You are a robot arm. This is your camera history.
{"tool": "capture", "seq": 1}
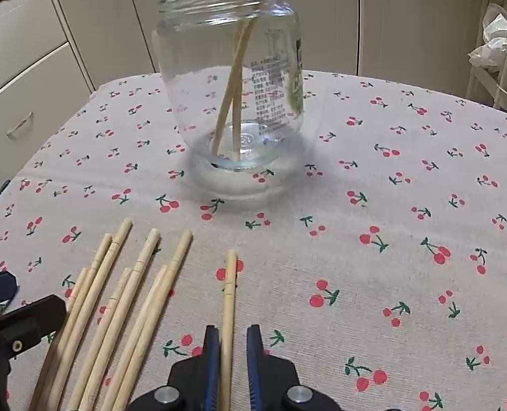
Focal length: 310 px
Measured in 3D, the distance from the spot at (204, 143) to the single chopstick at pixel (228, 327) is 4 inches.
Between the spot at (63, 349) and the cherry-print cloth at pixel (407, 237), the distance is 7 inches.
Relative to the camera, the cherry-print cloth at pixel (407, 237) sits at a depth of 6 inches.
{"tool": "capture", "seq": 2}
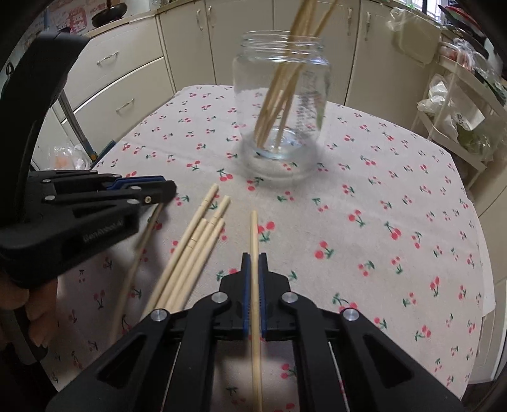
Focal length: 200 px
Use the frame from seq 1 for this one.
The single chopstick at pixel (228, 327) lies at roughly 5 inches from the camera.
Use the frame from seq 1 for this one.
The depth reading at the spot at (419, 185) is 7 inches.
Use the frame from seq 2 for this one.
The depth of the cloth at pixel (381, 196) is 6 inches.
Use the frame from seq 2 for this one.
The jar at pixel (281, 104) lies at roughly 5 inches from the camera.
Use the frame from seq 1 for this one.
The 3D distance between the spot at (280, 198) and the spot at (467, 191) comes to 5 inches.
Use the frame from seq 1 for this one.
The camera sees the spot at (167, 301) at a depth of 5 inches.
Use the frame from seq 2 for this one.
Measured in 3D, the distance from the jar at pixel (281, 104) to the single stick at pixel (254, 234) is 4 inches.
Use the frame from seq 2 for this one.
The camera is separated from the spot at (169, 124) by 9 inches.
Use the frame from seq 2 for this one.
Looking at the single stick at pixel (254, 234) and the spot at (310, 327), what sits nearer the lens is the spot at (310, 327).
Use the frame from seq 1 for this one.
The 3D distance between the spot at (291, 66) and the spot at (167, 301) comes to 5 inches.
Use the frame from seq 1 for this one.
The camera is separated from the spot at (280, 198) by 7 inches.
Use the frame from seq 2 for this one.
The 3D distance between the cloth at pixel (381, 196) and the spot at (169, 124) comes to 11 inches.
